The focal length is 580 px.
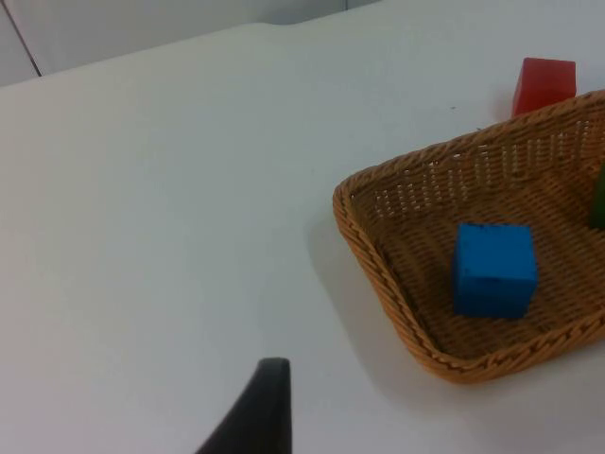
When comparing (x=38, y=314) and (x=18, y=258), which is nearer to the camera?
(x=38, y=314)

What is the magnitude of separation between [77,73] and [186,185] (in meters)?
0.258

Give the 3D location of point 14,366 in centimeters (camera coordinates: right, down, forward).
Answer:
(-22.4, 9.9, 45.0)

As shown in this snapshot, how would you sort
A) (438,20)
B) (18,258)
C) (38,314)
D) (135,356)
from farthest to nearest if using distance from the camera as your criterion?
(438,20), (18,258), (38,314), (135,356)

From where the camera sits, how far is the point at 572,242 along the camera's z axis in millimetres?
476

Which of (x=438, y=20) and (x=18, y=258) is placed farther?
(x=438, y=20)

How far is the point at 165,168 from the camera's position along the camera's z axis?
0.584 m

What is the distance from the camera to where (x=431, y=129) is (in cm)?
59.1

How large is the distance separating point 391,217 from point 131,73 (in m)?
0.392

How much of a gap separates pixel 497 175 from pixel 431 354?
0.209 meters

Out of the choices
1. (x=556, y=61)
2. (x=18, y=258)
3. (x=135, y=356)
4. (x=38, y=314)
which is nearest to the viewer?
(x=135, y=356)

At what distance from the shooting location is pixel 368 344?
43.8cm

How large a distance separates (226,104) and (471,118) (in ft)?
0.862

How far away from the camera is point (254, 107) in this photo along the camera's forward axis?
63.7cm

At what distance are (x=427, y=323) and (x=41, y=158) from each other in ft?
1.414

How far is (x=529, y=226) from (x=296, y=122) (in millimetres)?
260

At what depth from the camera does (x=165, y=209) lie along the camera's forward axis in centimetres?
54.7

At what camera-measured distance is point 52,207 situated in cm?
56.0

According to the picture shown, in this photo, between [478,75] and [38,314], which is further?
[478,75]

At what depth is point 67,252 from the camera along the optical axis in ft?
1.712

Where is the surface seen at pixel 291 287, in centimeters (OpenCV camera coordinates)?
(-1.2, 4.1, 47.9)

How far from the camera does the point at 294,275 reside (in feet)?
1.593

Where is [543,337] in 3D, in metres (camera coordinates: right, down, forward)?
(0.148, 0.062, 0.366)
